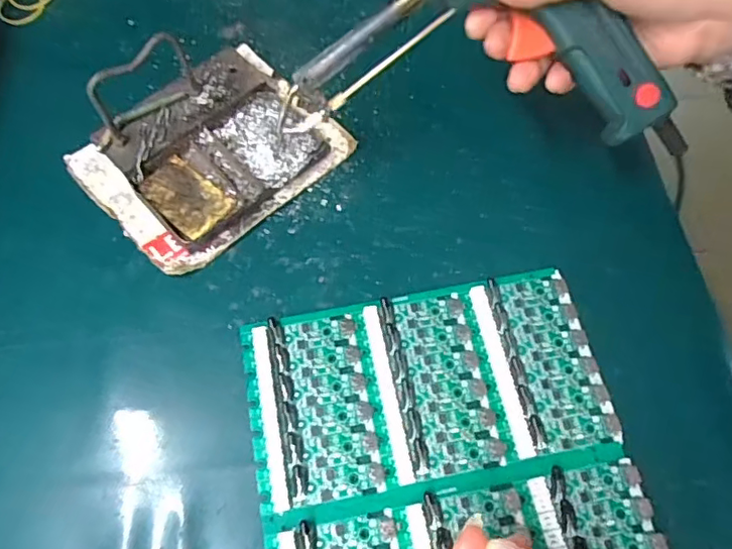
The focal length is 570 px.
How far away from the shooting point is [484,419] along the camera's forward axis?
0.304 meters

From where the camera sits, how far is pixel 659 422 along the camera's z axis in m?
0.306

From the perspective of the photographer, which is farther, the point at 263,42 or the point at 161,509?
the point at 263,42

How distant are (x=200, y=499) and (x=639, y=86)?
0.312m

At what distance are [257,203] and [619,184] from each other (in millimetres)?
230

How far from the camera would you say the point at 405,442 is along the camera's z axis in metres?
0.297

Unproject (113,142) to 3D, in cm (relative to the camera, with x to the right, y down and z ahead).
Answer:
(-15.3, -8.0, 34.7)

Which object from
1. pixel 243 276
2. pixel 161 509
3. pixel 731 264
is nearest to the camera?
pixel 161 509

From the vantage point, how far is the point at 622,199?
36.2 cm

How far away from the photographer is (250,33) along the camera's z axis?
42.1cm

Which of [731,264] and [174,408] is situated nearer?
[174,408]

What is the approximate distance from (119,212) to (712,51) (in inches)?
13.52

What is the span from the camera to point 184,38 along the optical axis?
415 mm

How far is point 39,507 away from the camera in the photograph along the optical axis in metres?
0.288

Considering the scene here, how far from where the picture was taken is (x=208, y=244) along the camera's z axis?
34.7cm

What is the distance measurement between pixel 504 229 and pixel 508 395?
0.105 metres

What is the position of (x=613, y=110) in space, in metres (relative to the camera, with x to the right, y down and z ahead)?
(0.136, -0.090, 0.315)

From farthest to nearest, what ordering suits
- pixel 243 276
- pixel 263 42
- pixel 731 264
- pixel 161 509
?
pixel 731 264 → pixel 263 42 → pixel 243 276 → pixel 161 509

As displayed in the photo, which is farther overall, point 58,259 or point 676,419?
point 58,259

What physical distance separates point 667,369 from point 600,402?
1.84 inches

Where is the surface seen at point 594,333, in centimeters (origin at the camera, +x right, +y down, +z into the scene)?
(13.0, 3.4, 32.7)

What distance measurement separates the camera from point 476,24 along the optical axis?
31.2 cm
